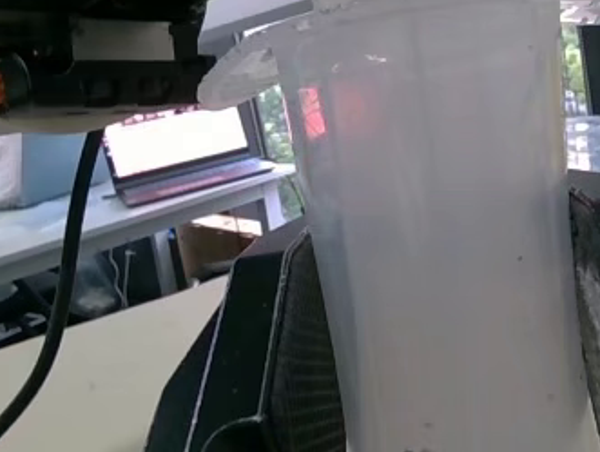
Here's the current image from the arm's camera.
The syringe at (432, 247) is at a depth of 7.8 centimeters.
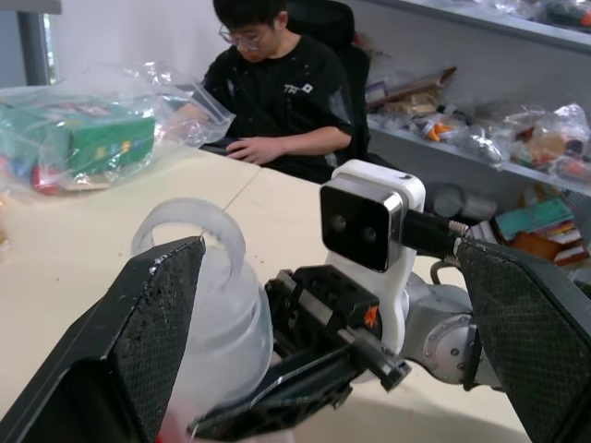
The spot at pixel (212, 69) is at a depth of 112.2 centimeters.
